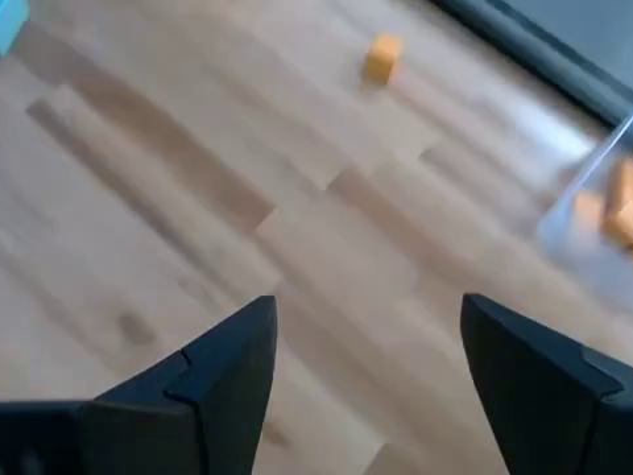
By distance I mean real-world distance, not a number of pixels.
The estimated distance from the point at (298, 116) to the point at (198, 189) is 12.3 cm.
In this image, the depth of the point at (413, 230) is roughly 39.3 cm.
The point at (198, 189) sits 38.5 cm from the camera.
The point at (404, 199) and the point at (385, 86) are 13.4 cm apart.
